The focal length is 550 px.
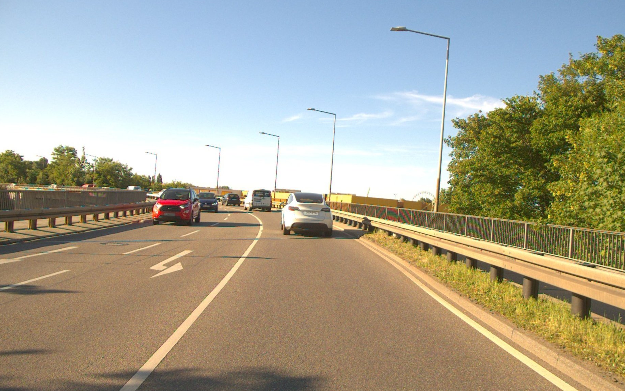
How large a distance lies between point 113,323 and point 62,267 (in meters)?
5.34

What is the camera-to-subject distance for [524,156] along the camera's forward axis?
2127 centimetres

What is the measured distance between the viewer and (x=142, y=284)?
923 cm

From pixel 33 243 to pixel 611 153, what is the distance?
14.5m

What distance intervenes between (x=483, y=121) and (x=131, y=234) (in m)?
16.7

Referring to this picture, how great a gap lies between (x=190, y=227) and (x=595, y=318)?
64.7 ft

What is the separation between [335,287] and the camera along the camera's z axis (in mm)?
9247

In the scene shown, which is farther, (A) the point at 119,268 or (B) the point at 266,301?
(A) the point at 119,268

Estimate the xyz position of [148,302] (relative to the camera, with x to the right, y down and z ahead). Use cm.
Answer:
(-232, 144, 782)

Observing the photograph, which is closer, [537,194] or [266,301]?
[266,301]

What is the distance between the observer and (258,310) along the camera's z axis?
24.1 ft

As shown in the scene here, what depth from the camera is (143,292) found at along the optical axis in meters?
8.60

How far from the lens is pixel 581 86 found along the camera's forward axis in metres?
21.5

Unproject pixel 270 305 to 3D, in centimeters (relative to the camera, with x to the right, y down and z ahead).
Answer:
(-60, 148, 779)

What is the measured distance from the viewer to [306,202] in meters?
20.4

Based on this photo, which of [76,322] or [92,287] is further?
[92,287]

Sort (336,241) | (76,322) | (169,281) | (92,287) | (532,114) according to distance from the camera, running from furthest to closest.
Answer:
(532,114)
(336,241)
(169,281)
(92,287)
(76,322)

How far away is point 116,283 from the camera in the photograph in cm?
916

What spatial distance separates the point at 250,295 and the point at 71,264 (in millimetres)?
5022

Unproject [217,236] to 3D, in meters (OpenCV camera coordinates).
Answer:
(-3.43, 1.40, 19.89)

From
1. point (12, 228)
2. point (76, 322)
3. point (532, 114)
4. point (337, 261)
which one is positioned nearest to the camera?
point (76, 322)

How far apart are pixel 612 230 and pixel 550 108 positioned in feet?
32.6

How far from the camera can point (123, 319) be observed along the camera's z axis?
6666mm
